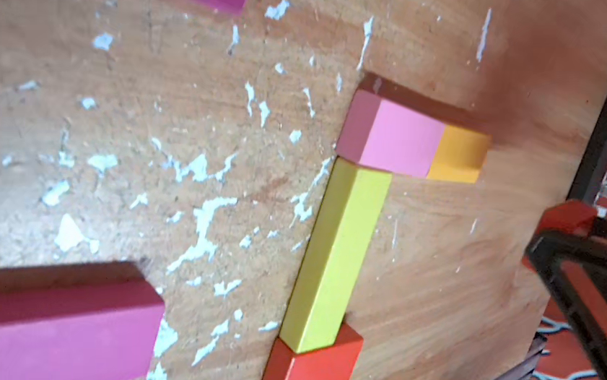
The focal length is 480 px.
I'd like to know which is nearer the camera: the surface at (460, 55) or the surface at (383, 143).
The nearer one is the surface at (383, 143).
How far apart, point to point, are the surface at (251, 7) and the surface at (111, 271)?
Around 9.6 cm.
Depth to the surface at (367, 148), please.
21.3 cm, roughly.
